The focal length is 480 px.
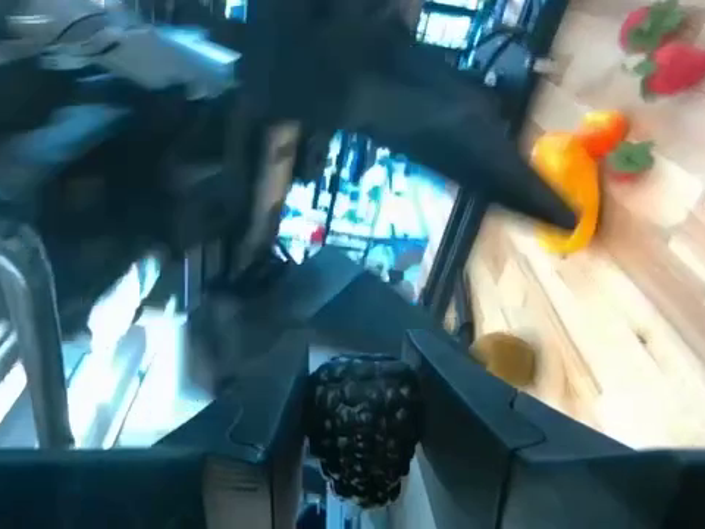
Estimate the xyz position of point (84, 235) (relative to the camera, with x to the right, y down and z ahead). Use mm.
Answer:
(-70, -8, 119)

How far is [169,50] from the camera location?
13.5 cm

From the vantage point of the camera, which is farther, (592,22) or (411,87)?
(592,22)

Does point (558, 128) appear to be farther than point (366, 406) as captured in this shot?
Yes

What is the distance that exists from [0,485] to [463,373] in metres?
0.07

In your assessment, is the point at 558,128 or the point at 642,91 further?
the point at 558,128

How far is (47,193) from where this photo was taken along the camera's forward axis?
0.10 m

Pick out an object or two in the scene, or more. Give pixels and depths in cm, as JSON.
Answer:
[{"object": "dark bumpy blackberry", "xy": [363, 419], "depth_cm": 8.6}]

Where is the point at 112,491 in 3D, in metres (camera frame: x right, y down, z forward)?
(-0.018, 0.017, 0.033)

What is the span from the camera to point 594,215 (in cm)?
38.8

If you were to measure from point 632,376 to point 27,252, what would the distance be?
0.36 meters

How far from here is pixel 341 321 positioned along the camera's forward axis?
149mm

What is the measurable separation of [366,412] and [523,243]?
1.562 feet

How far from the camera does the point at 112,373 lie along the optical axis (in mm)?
3890

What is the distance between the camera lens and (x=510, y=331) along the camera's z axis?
0.52m

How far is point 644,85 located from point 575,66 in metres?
0.16

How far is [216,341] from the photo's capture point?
155 mm

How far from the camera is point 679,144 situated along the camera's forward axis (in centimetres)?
32.8
